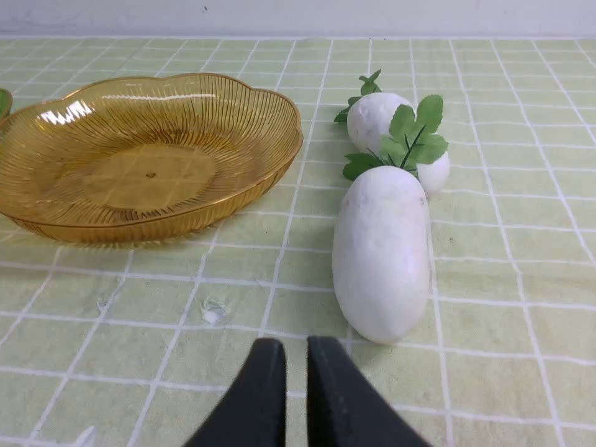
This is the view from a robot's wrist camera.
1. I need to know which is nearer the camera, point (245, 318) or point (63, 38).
Point (245, 318).
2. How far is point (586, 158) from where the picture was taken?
Around 47.3 cm.
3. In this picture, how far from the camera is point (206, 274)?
Around 35.8 cm.
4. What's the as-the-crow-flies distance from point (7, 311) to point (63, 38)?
Around 58.6 cm.
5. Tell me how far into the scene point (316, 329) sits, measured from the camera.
Around 31.6 cm.
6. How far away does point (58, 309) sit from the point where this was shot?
Around 33.6 cm.
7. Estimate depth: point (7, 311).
Around 33.5 cm.
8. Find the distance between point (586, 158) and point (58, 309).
Around 41.8 cm.
